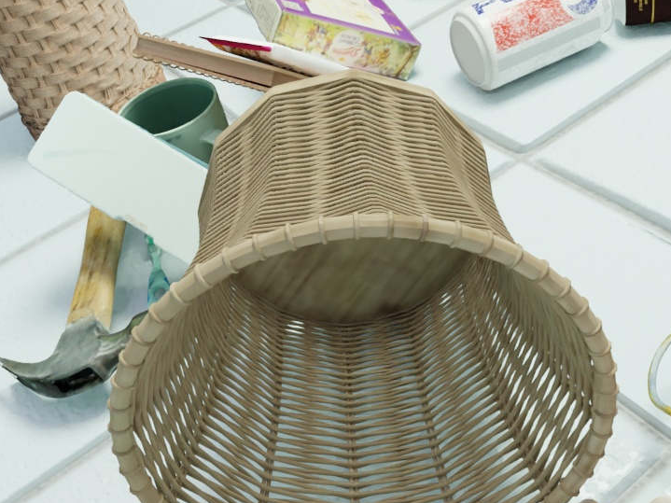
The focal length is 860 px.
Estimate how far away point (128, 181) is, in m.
0.584
